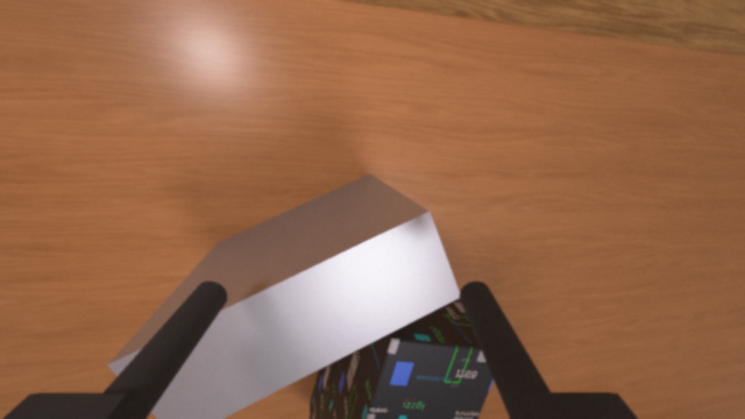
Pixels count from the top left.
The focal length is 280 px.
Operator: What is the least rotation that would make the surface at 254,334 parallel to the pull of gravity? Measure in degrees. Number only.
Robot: 90
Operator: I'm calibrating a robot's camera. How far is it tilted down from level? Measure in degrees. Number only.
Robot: 72
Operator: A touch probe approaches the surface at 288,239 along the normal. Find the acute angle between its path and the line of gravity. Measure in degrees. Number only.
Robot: 90
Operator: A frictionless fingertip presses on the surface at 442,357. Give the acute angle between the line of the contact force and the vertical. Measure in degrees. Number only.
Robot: 0
